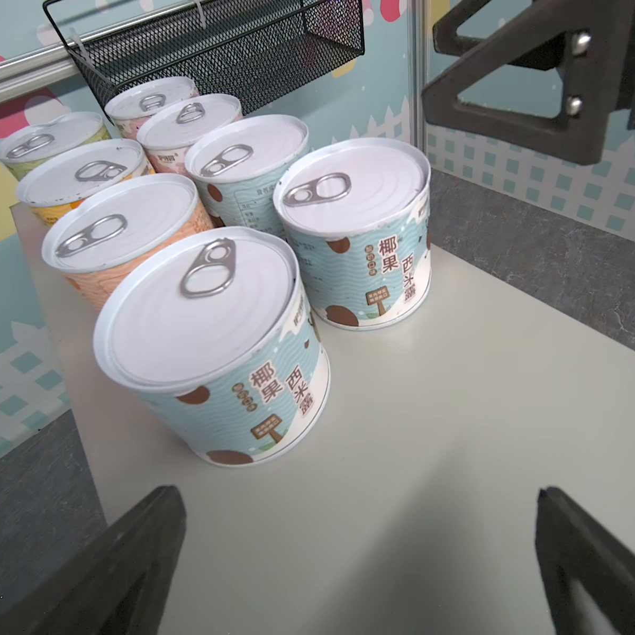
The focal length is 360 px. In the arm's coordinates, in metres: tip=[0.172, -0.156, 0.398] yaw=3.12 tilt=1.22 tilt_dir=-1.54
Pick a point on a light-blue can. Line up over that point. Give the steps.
Light-blue can: pixel (237, 162)
Spot straight below the gripper: (371, 549)
Gap right in the picture ≈ -0.064 m
Gap up in the picture ≈ 0.167 m
Picture right, in the arm's axes = (cos(yaw), sin(yaw)) = (cos(3.12), sin(3.12)) = (-1.000, 0.022)
Picture up, in the arm's axes = (-sin(yaw), cos(yaw)) = (-0.022, -1.000)
Move = gap right * picture right + gap up * picture up = -0.064 * (-1.000, 0.022) + 0.167 * (-0.022, -1.000) = (0.060, -0.168) m
New position = tip + move = (0.172, -0.156) + (0.060, -0.168) = (0.232, -0.324) m
Length of the move = sqrt(0.060^2 + (-0.168)^2) = 0.178 m
Already lined up (within 0.02 m)? 0.178 >= 0.02, so no
